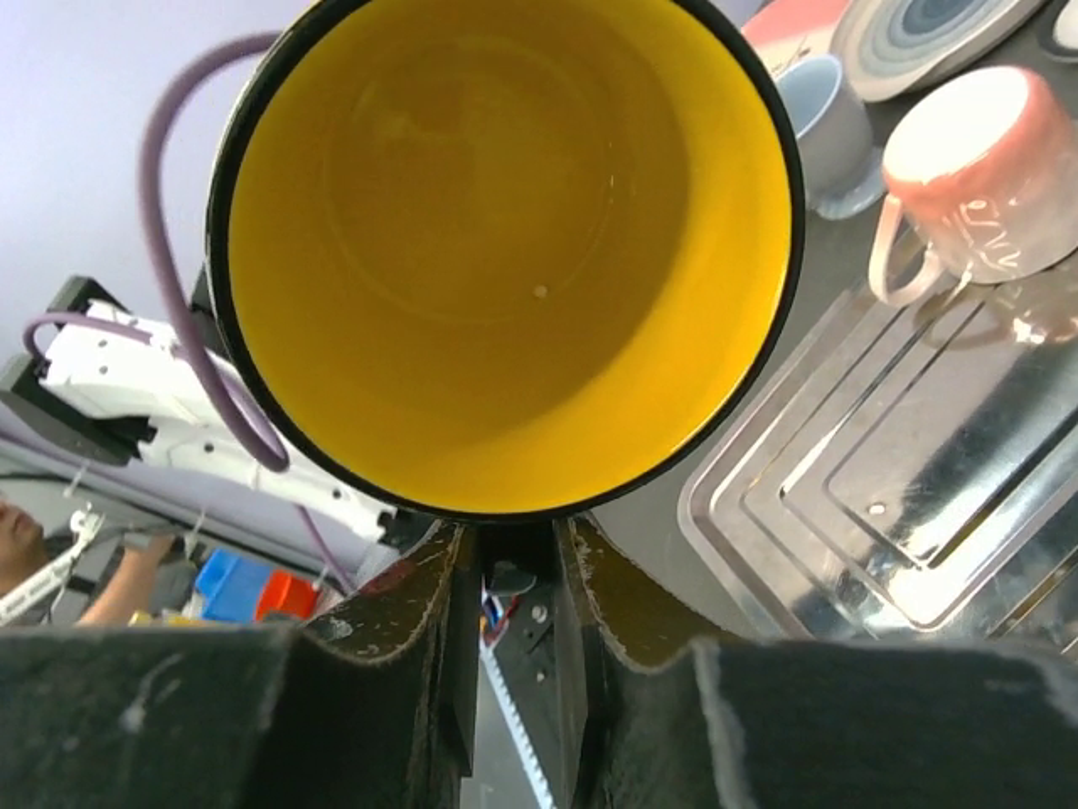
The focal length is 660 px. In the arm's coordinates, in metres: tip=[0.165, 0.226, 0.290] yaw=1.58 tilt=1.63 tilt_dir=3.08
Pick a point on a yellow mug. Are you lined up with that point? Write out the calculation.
Yellow mug: at (507, 223)
Where the gripper would land if lowered straight down: (1016, 767)
Offset right in the picture ≈ 0.034 m (as if seen from straight overhead; perspective puts the point's pixel left of the landing spot)
Offset up in the picture ≈ 0.037 m
Picture right, in the arm's axes = (cos(yaw), sin(yaw)) = (cos(1.58), sin(1.58)) = (-0.009, 1.000)
Picture up, in the arm's axes = (-sin(yaw), cos(yaw)) = (-1.000, -0.009)
Move = offset right · picture right + offset up · picture up = 0.034 · (-0.009, 1.000) + 0.037 · (-1.000, -0.009) = (-0.037, 0.034) m
Goal = tip + move = (0.165, 0.226) + (-0.037, 0.034) = (0.128, 0.260) m
Distance to move = √((-0.037)² + 0.034²) = 0.050 m
Lined up (within 0.02 m)? 0.050 ≥ 0.02, so no
